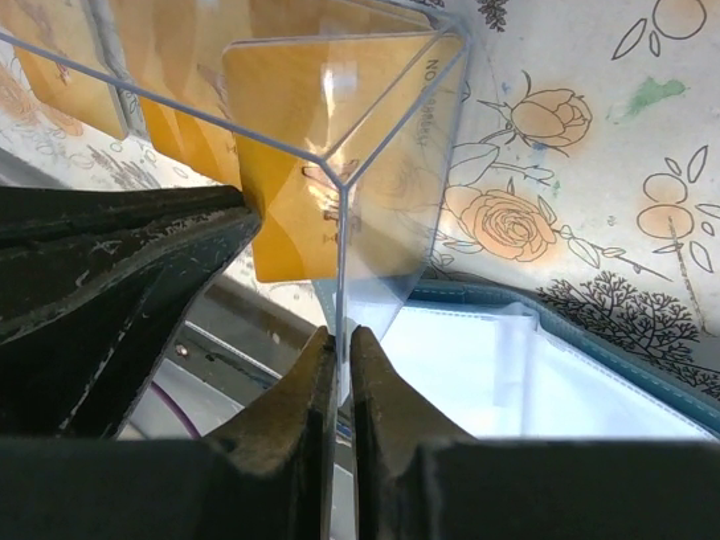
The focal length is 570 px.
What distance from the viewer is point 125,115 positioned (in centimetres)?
23.2

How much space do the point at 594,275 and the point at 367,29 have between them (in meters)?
0.094

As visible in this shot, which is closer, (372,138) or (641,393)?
(372,138)

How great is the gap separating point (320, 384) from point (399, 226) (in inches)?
2.48

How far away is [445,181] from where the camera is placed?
0.560 ft

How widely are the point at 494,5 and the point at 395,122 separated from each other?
0.111 ft

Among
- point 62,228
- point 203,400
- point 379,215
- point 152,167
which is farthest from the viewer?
point 203,400

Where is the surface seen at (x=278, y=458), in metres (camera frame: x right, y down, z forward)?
(-0.009, 0.021, 0.064)

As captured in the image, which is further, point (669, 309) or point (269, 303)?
point (269, 303)

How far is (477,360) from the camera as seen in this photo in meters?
0.223

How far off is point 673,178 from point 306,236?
3.81 inches

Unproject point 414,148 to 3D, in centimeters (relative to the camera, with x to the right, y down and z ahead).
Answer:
(1.3, -3.0, 14.2)

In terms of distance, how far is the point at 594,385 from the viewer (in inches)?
6.95

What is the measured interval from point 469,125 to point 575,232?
42 mm

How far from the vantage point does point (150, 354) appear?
0.491 feet

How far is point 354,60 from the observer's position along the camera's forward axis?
0.434 feet

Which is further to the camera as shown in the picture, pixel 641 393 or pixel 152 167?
pixel 152 167

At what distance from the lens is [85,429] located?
0.454 ft

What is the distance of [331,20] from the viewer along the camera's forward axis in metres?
0.146

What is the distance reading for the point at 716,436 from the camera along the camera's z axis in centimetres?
14.8

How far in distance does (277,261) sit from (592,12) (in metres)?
0.108

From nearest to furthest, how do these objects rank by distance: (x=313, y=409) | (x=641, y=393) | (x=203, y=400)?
(x=313, y=409)
(x=641, y=393)
(x=203, y=400)

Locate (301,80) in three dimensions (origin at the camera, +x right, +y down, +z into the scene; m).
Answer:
(-0.014, -0.045, 0.133)
